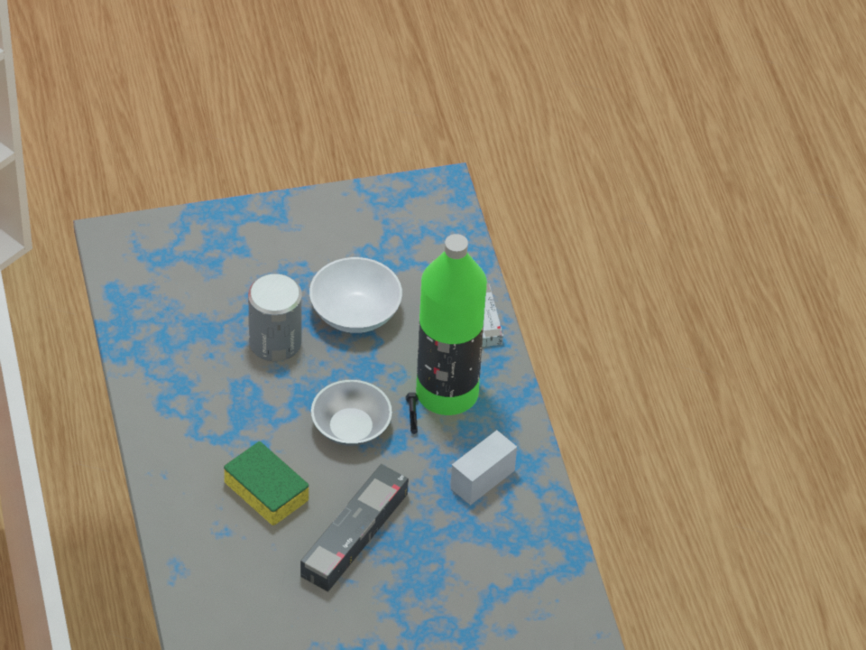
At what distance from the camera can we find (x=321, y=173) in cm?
540.9

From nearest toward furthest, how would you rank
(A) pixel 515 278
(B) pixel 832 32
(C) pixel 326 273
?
(C) pixel 326 273 → (A) pixel 515 278 → (B) pixel 832 32

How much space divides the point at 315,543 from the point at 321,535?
16 millimetres

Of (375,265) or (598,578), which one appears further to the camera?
(375,265)

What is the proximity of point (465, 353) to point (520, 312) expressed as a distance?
1.193 m

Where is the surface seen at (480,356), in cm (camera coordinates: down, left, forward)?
(4.3, -6.5, 406.9)

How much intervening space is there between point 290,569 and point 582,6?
80.95 inches

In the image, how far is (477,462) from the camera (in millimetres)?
4004

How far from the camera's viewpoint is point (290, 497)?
3976 mm

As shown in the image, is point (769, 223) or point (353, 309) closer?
point (353, 309)

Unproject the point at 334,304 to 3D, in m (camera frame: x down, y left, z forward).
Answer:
(-0.029, 0.141, 4.238)

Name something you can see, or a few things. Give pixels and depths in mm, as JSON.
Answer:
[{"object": "block", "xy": [483, 467], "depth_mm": 4000}, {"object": "bowl", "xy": [351, 412], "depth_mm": 4115}]

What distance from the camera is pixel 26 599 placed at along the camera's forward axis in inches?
165.09

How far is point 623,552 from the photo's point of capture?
16.035 feet

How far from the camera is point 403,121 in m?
5.501

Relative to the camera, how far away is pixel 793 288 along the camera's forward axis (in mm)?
5271

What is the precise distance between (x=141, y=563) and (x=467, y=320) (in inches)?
42.70

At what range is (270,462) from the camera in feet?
13.165
